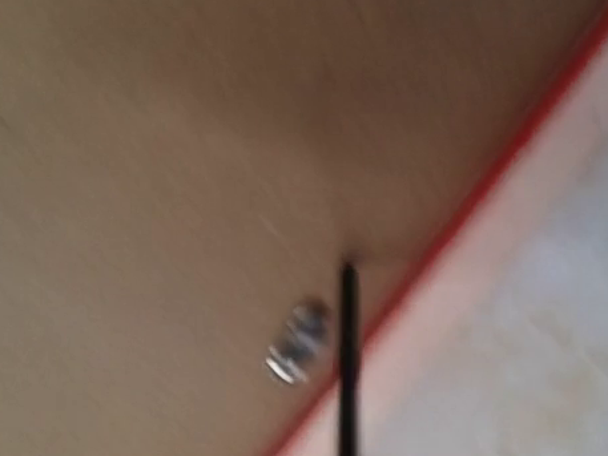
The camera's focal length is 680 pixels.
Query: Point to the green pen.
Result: Not in frame.
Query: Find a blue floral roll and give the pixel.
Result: Not found.
Query: Find a small metal clip and give the pixel.
Result: (x=298, y=339)
Query: Let me check the distance from pixel (x=83, y=208) to pixel (x=590, y=298). Use inches. A rough figure will do. Say it as you would aloud.
Result: Six inches.
